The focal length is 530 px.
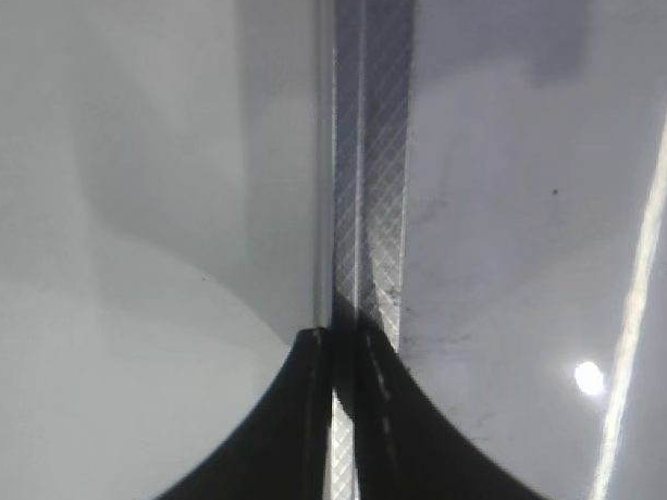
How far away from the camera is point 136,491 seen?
139mm

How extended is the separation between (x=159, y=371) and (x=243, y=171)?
5.2 cm

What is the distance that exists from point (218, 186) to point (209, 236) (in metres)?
0.01

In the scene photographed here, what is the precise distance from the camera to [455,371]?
141mm

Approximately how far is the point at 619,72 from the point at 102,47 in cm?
10.9

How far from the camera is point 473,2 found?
108 millimetres

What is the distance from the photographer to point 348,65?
0.10m

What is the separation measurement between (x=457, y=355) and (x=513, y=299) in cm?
2.0

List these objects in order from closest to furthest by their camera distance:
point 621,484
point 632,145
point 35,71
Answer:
point 35,71 < point 632,145 < point 621,484

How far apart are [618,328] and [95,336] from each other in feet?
0.43

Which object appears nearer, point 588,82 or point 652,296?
point 588,82

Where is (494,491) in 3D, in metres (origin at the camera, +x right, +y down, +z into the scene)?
(0.019, 0.028, 0.065)

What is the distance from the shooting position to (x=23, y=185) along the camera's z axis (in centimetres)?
10.7

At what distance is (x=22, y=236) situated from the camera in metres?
0.11

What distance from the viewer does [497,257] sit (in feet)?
0.43

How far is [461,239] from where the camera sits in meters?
0.13

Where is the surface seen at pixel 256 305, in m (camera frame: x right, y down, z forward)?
(-0.018, 0.013, 0.127)

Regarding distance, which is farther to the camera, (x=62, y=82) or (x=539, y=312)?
(x=539, y=312)

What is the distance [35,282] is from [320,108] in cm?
7.1

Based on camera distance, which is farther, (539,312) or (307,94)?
(539,312)

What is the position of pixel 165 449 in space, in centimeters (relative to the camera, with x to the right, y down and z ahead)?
(-4.2, 5.0, 13.7)

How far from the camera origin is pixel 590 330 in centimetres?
14.4

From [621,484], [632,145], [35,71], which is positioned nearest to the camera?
[35,71]
